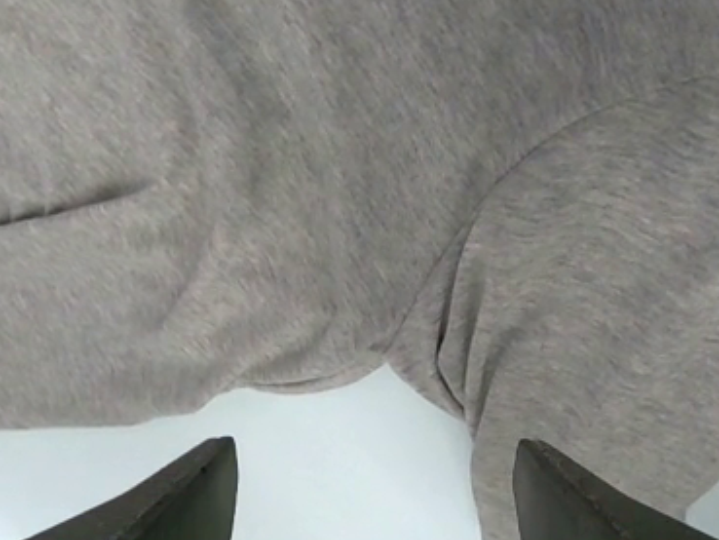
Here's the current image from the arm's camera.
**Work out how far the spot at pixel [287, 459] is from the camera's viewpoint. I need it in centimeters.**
37.2 cm

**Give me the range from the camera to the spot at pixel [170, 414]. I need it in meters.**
0.363 m

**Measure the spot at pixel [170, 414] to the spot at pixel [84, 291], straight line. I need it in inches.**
2.8 in

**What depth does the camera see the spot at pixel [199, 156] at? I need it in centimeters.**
29.1 cm

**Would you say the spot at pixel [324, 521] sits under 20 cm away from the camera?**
nope

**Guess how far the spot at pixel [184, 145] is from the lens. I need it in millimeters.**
292 mm

